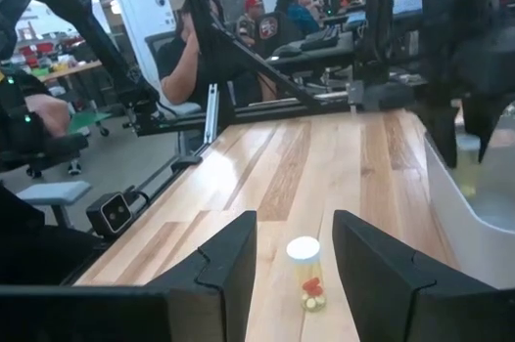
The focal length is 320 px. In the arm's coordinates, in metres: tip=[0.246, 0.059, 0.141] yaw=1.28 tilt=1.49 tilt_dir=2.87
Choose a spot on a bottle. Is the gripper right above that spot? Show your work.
Bottle: at (304, 275)
Going straight down, the gripper lands: below the picture
Error right in the picture ≈ 0.000 m
Error up in the picture ≈ 0.105 m
Picture right, in the arm's axes = (cos(yaw), sin(yaw)) = (cos(1.28), sin(1.28)) = (0.287, 0.958)
Picture up, in the arm's axes = (-sin(yaw), cos(yaw)) = (-0.958, 0.287)
Move = error right · picture right + error up · picture up = 0.000 · (0.287, 0.958) + 0.105 · (-0.958, 0.287) = (-0.101, 0.030) m
Target = tip + move = (0.246, 0.059) + (-0.101, 0.030) = (0.145, 0.089) m
Length of the move = √((-0.101)² + 0.030²) = 0.105 m
Lined up (within 0.02 m)? 0.105 ≥ 0.02, so no
